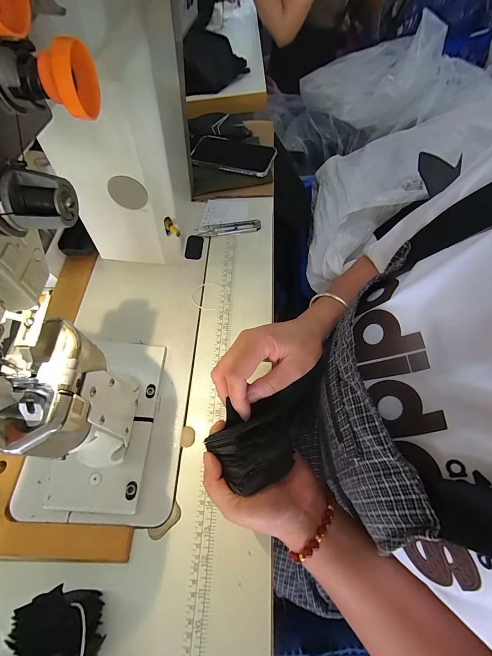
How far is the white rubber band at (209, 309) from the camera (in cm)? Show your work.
Opposite edges: (191, 298), (229, 298)
Physical size across the view ~ 5.9 cm
Size in pixels = 229 - 191 = 38 px
Focal length ~ 290 px
Depth = focal length * physical size / size in pixels = 290 * 5.9 / 38 = 45.0 cm
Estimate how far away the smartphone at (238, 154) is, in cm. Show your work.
Opposite edges: (194, 148), (272, 164)
Physical size across the view ~ 15.7 cm
Size in pixels = sqrt((272 - 194)**2 + (164 - 148)**2) = 80 px
Depth = focal length * physical size / size in pixels = 290 * 15.7 / 80 = 56.9 cm
